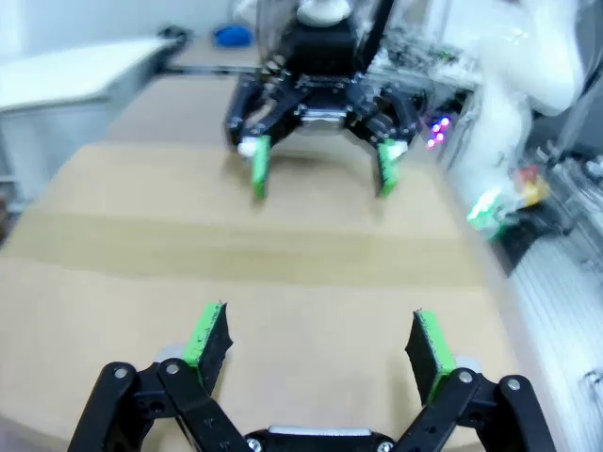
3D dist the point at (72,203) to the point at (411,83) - 1.615 m
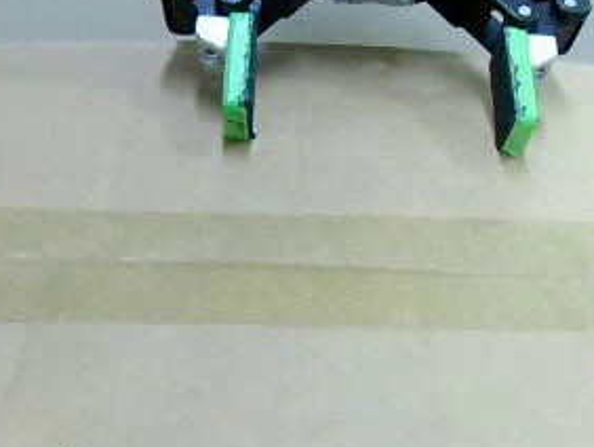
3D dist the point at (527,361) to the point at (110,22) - 0.440 m
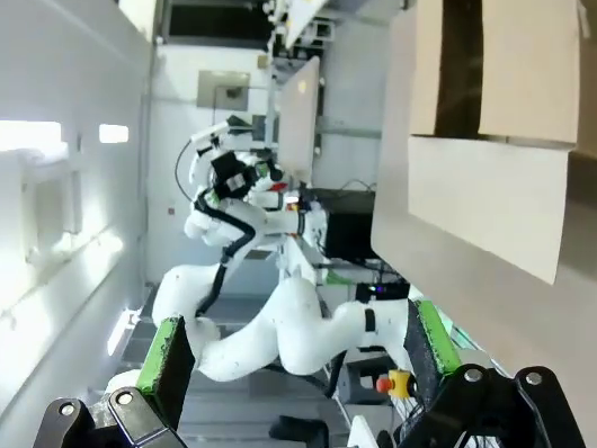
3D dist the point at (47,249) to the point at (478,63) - 2.888 m
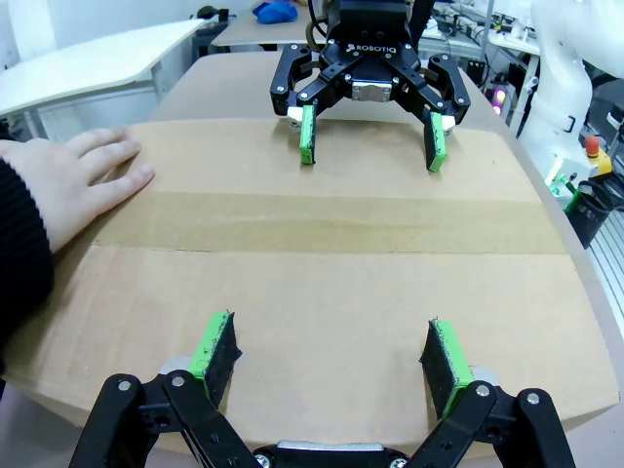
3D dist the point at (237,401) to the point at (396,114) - 0.480 m
